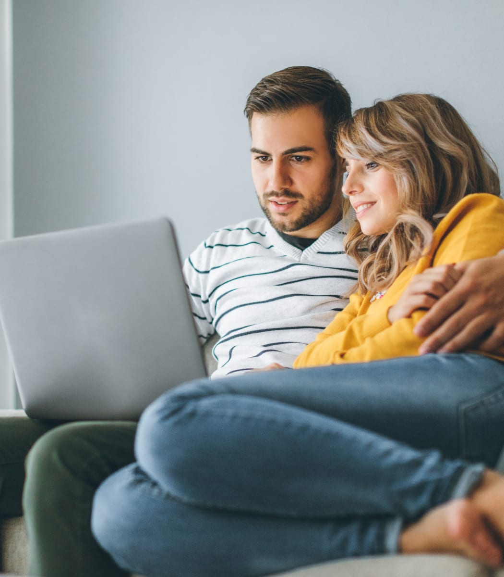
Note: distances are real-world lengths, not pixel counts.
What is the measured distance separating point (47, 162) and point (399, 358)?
5.27 feet

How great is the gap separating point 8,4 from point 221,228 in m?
1.15

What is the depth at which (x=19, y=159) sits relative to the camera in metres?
2.07

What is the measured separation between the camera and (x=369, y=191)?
1.27m

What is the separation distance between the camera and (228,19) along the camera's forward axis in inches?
72.7

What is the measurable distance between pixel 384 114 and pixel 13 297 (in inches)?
33.5

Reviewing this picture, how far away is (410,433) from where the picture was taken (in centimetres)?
82

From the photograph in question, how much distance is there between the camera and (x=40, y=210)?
2.07 m

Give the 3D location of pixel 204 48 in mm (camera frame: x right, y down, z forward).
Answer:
(-153, -775, 1888)

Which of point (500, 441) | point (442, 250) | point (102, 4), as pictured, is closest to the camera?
point (500, 441)

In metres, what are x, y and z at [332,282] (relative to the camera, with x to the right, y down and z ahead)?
(0.20, -0.01, 1.41)

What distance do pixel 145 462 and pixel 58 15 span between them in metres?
1.80

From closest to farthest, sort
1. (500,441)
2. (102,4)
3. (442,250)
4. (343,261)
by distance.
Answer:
1. (500,441)
2. (442,250)
3. (343,261)
4. (102,4)

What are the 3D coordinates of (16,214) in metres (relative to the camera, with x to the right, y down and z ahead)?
(-0.83, -0.26, 2.06)

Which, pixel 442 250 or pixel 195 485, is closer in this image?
pixel 195 485

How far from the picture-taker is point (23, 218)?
2.07 metres

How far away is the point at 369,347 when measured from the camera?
99 cm

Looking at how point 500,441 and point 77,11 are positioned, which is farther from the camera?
point 77,11

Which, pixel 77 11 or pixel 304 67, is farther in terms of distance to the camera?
pixel 77 11

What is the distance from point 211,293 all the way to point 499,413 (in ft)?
2.84

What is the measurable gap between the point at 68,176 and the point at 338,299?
45.8 inches

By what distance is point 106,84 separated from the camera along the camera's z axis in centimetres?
203

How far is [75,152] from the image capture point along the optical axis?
6.77 feet
